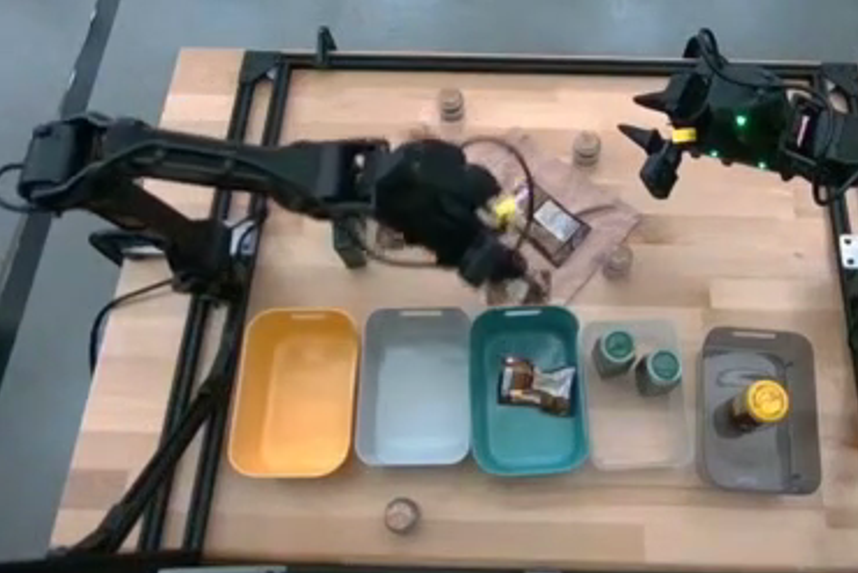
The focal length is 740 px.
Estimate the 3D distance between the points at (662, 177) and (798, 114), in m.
0.16
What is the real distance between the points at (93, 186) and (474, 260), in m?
0.36
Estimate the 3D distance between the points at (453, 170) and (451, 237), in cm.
9.9
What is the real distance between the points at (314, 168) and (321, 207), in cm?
4.0
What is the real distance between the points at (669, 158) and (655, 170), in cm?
2.2
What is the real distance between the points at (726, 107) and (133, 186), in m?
0.63
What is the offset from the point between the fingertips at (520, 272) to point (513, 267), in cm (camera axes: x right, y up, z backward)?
-0.8, 0.7, 1.5
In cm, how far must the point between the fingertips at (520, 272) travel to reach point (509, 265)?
2.6
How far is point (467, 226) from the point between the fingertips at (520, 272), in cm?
10.3
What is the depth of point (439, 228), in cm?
79.1
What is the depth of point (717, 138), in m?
0.82
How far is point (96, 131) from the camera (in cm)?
72.5
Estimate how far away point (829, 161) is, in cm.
74.8
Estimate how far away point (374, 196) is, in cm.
73.1
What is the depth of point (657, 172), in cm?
83.3
